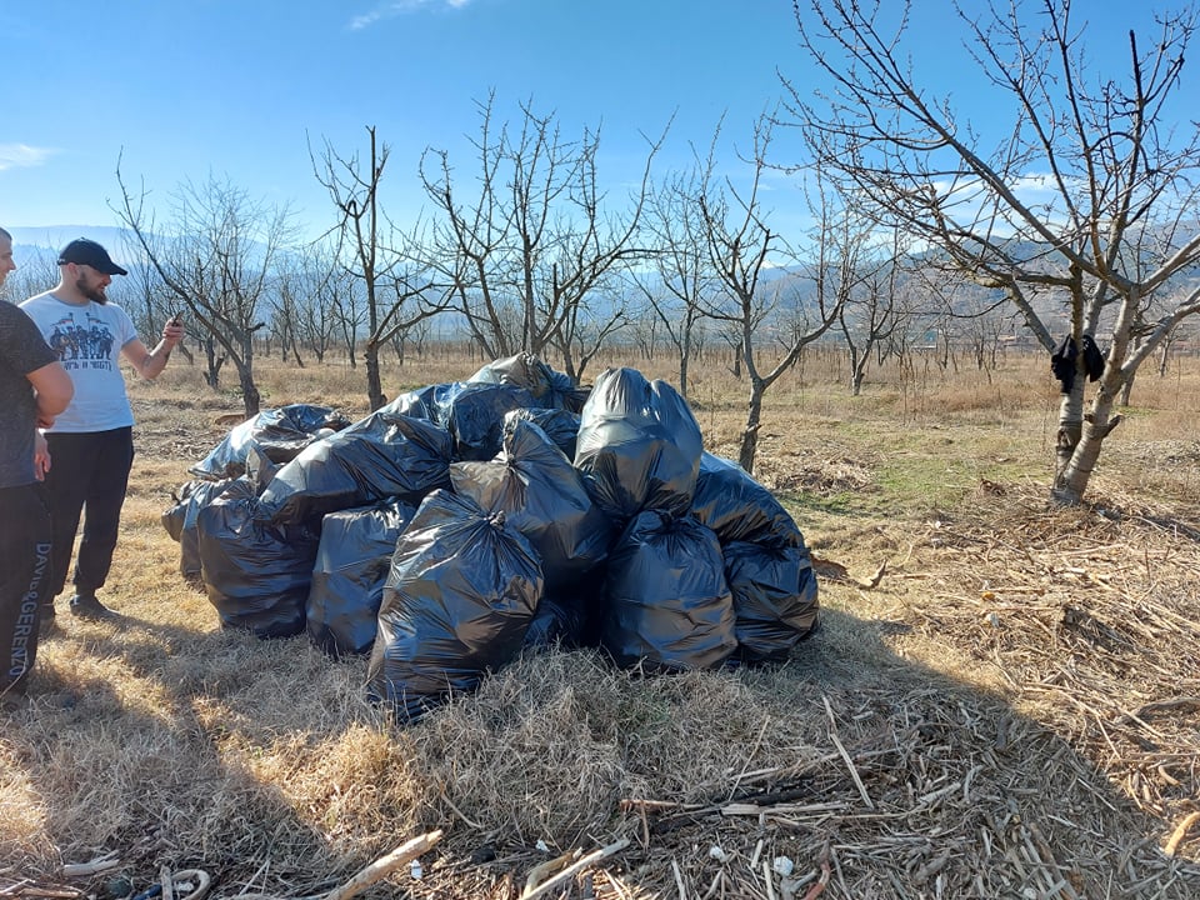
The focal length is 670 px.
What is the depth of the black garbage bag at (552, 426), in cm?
326.0
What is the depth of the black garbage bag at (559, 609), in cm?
263.5
